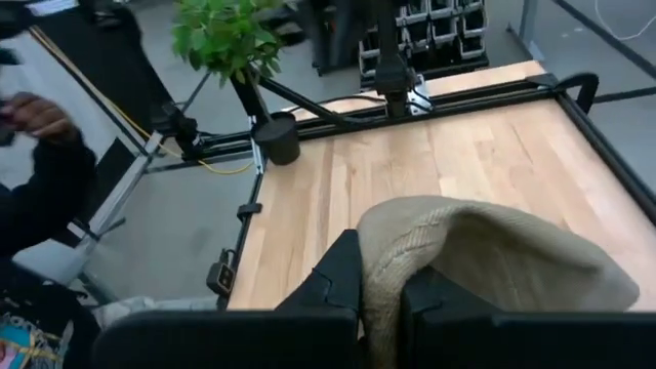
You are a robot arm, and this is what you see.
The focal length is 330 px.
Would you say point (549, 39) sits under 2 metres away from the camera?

No

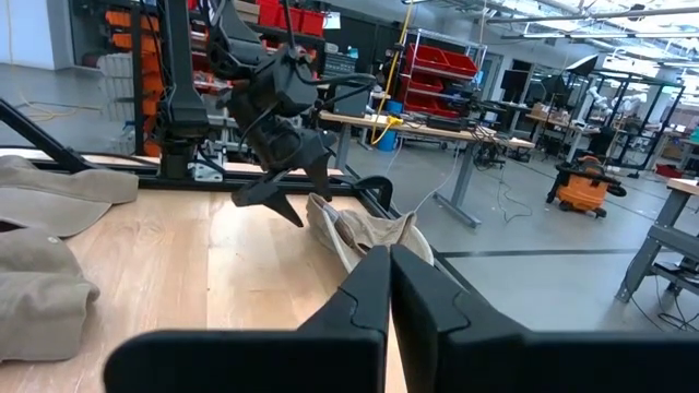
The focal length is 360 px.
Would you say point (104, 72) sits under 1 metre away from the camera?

No

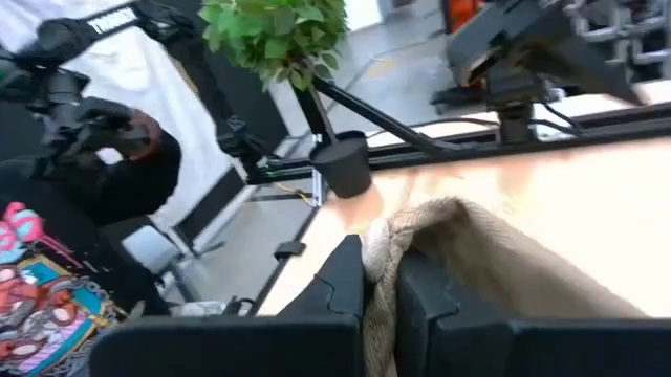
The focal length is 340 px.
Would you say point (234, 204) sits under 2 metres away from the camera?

No

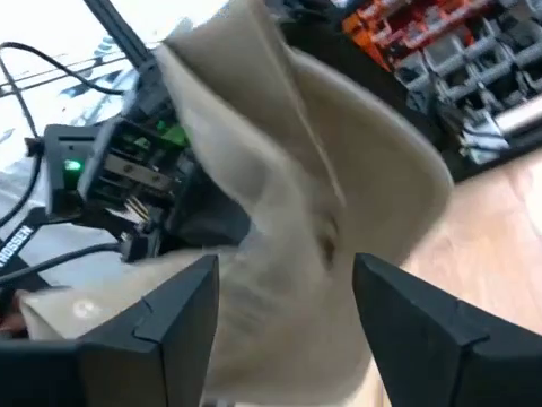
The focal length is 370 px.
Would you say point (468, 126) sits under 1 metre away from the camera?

Yes

